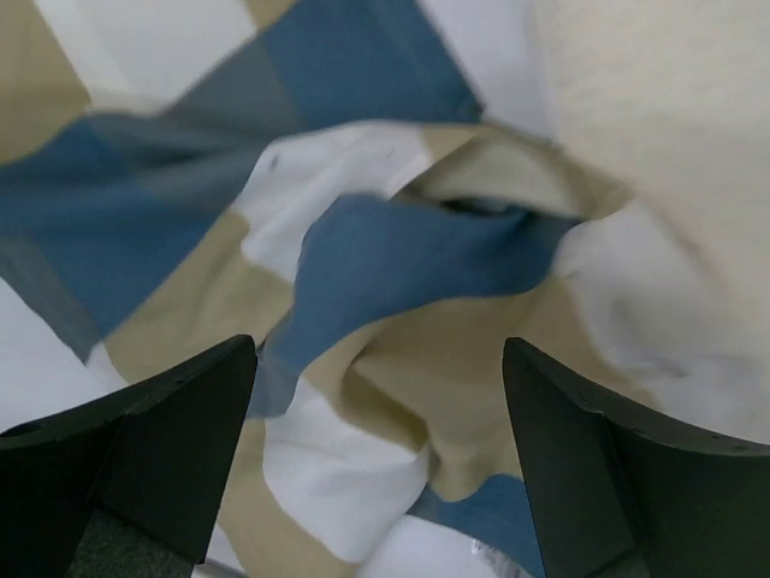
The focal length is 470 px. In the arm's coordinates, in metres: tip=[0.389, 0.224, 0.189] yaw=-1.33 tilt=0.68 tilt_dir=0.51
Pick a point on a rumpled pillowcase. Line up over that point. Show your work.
Rumpled pillowcase: at (397, 253)
Going straight down, the gripper lands at: (429, 280)
Gap right in the picture ≈ -0.015 m
Gap up in the picture ≈ 0.015 m
Picture right, in the arm's axes = (cos(yaw), sin(yaw)) = (cos(-1.33), sin(-1.33)) = (0.238, -0.971)
Picture up, in the arm's axes = (-sin(yaw), cos(yaw)) = (0.971, 0.238)
Move = gap right × picture right + gap up × picture up = -0.015 × (0.238, -0.971) + 0.015 × (0.971, 0.238) = (0.011, 0.018) m
Goal = tip + move = (0.389, 0.224) + (0.011, 0.018) = (0.400, 0.242) m
Distance to move = √(0.011² + 0.018²) = 0.021 m
Lined up to begin with (within 0.02 m)? 0.021 ≥ 0.02, so no
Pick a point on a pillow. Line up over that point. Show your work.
Pillow: at (674, 108)
Going straight down, the gripper lands at: (429, 280)
Gap right in the picture ≈ 0.105 m
Gap up in the picture ≈ 0.080 m
Picture right, in the arm's axes = (cos(yaw), sin(yaw)) = (cos(-1.33), sin(-1.33)) = (0.238, -0.971)
Picture up, in the arm's axes = (-sin(yaw), cos(yaw)) = (0.971, 0.238)
Move = gap right × picture right + gap up × picture up = 0.105 × (0.238, -0.971) + 0.080 × (0.971, 0.238) = (0.103, -0.083) m
Goal = tip + move = (0.389, 0.224) + (0.103, -0.083) = (0.492, 0.141) m
Distance to move = √(0.103² + (-0.083)²) = 0.132 m
Lined up to begin with (within 0.02 m)? 0.132 ≥ 0.02, so no
